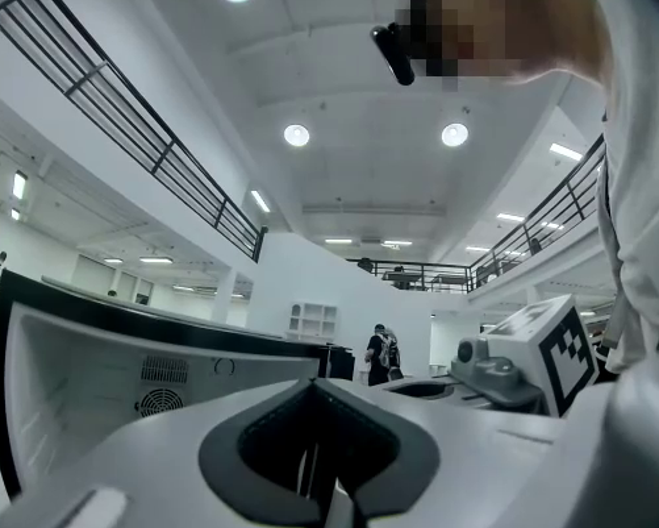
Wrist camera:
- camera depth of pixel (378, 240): 8.4 meters
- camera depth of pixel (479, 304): 4.7 meters
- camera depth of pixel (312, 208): 7.2 meters
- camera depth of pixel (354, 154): 5.0 meters
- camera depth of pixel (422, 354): 3.6 meters
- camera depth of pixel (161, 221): 2.2 meters
